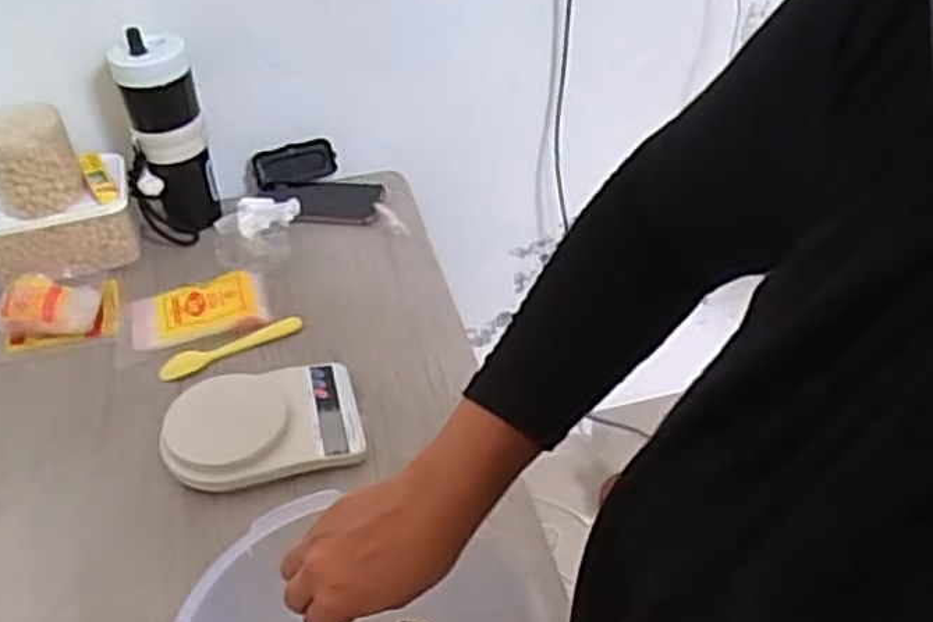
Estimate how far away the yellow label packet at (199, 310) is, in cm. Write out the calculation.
Edges: (130, 331), (264, 292)
True span across the view: about 15.8 cm
Span in the image = sqrt((264 - 130)^2 + (331 - 292)^2) = 140 px
Focal length: about 870 px
Distance = focal length * true span / span in the image = 870 * 15.8 / 140 = 98.2 cm
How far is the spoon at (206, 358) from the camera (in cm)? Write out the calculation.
Edges: (158, 375), (300, 318)
True span across the view: about 16.7 cm
Span in the image = sqrt((300 - 158)^2 + (375 - 318)^2) = 153 px
Distance = focal length * true span / span in the image = 870 * 16.7 / 153 = 95.0 cm
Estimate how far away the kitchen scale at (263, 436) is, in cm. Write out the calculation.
Edges: (160, 449), (358, 405)
True span across the view: about 19.7 cm
Span in the image = sqrt((358 - 160)^2 + (449 - 405)^2) = 203 px
Distance = focal length * true span / span in the image = 870 * 19.7 / 203 = 84.4 cm
